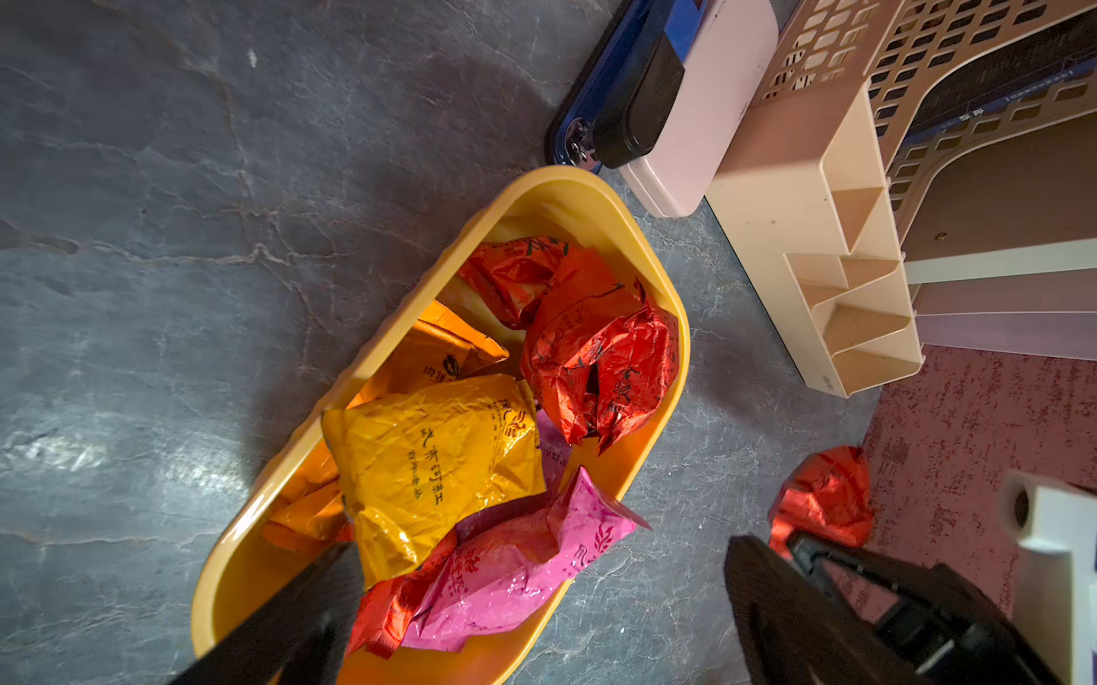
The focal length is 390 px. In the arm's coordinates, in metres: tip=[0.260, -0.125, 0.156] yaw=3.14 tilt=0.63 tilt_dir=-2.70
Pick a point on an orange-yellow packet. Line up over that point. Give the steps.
Orange-yellow packet: at (436, 452)
Where the gripper would land: (450, 445)
Error right in the image: about -0.006 m
Error up in the image: about 0.000 m
Image right, in the arm's axes = (cos(yaw), sin(yaw)) = (cos(3.14), sin(3.14)) = (-1.000, 0.002)
Image up, in the arm's axes = (-sin(yaw), cos(yaw)) = (-0.002, -1.000)
Move = error right * image right + error up * image up = -0.006 * (-1.000, 0.002) + 0.000 * (-0.002, -1.000) = (0.006, 0.000) m
Target = tip + move = (0.260, -0.125) + (0.006, 0.000) = (0.266, -0.125) m
Length of the move = sqrt(0.006^2 + 0.000^2) = 0.006 m
Lined up before the move (within 0.02 m)? 0.006 < 0.02, so yes
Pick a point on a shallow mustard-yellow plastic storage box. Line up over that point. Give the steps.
Shallow mustard-yellow plastic storage box: at (561, 203)
Where the gripper would land: (450, 445)
Error right in the image: about 0.078 m
Error up in the image: about 0.092 m
Image right, in the arm's axes = (cos(yaw), sin(yaw)) = (cos(3.14), sin(3.14)) = (-1.000, 0.002)
Image up, in the arm's axes = (-sin(yaw), cos(yaw)) = (-0.002, -1.000)
Move = error right * image right + error up * image up = 0.078 * (-1.000, 0.002) + 0.092 * (-0.002, -1.000) = (-0.078, -0.092) m
Target = tip + move = (0.260, -0.125) + (-0.078, -0.092) = (0.182, -0.217) m
Length of the move = sqrt((-0.078)^2 + (-0.092)^2) = 0.121 m
Lined up before the move (within 0.02 m)? 0.121 >= 0.02, so no
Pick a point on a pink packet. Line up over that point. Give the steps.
Pink packet: at (504, 572)
Where the gripper would land: (450, 445)
Error right in the image: about 0.021 m
Error up in the image: about -0.063 m
Image right, in the arm's axes = (cos(yaw), sin(yaw)) = (cos(3.14), sin(3.14)) = (-1.000, 0.002)
Image up, in the arm's axes = (-sin(yaw), cos(yaw)) = (-0.002, -1.000)
Move = error right * image right + error up * image up = 0.021 * (-1.000, 0.002) + (-0.063) * (-0.002, -1.000) = (-0.021, 0.063) m
Target = tip + move = (0.260, -0.125) + (-0.021, 0.063) = (0.239, -0.062) m
Length of the move = sqrt((-0.021)^2 + 0.063^2) = 0.066 m
Lined up before the move (within 0.02 m)? 0.066 >= 0.02, so no
